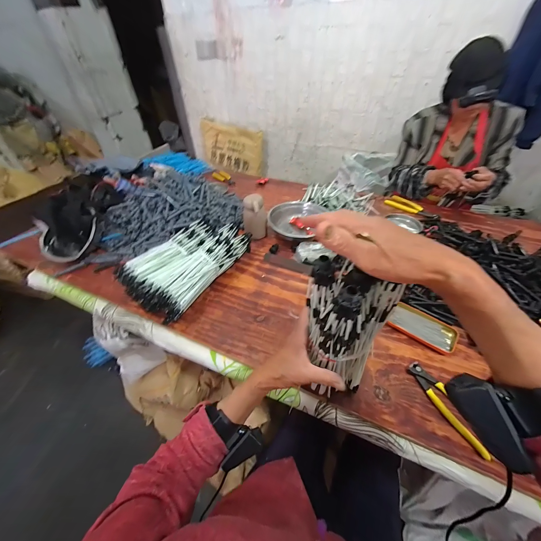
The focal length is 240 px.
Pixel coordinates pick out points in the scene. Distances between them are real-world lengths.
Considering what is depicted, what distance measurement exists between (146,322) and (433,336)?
0.721 m

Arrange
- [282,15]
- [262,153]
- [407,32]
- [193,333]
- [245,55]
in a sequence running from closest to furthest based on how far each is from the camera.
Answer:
1. [193,333]
2. [407,32]
3. [282,15]
4. [245,55]
5. [262,153]

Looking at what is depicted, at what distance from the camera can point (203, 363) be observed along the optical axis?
0.562m

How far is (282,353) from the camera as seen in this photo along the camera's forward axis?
0.375 m

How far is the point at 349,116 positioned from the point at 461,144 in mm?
898

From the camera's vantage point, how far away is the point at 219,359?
55.5 cm

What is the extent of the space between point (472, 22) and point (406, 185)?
0.924m

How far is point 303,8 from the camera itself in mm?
1479

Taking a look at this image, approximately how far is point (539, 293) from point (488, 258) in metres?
0.143

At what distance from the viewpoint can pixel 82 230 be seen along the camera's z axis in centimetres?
83.3

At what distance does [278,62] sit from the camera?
167.7cm

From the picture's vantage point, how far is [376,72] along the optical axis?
151.5 cm

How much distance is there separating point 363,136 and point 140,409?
2.204 metres

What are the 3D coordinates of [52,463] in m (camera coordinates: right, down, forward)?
(-1.105, 0.982, 1.204)

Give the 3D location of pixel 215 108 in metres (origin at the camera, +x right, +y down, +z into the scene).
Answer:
(-0.482, -1.426, 2.085)

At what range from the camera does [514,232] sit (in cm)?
88.0

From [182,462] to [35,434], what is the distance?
4.925 ft

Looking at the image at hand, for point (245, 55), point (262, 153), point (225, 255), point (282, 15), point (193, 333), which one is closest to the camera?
point (193, 333)

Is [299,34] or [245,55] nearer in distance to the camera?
[299,34]

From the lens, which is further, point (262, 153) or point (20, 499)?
point (262, 153)

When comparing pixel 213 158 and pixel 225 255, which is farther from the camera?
pixel 213 158

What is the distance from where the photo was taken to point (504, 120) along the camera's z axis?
1001 millimetres

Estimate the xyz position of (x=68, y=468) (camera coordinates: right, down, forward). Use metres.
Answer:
(-1.059, 1.038, 1.242)
